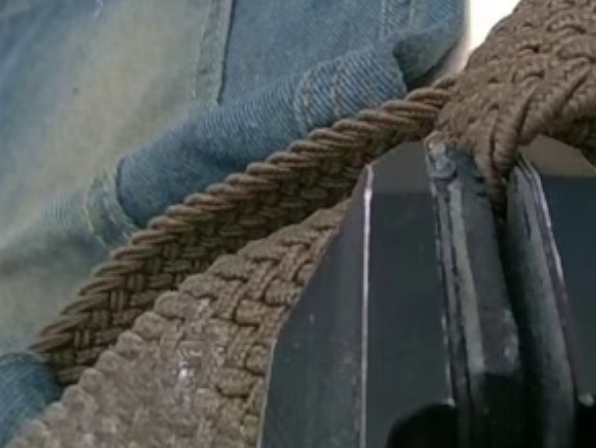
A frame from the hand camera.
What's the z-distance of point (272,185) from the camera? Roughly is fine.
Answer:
141 mm
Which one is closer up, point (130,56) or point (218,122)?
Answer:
Point (218,122)
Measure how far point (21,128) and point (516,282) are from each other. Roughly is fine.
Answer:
258 mm
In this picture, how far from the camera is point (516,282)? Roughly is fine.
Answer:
70 mm
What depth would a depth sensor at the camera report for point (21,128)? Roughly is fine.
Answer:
298 mm
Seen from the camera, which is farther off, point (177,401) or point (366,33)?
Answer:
Point (366,33)
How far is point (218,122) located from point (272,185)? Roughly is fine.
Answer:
51 mm
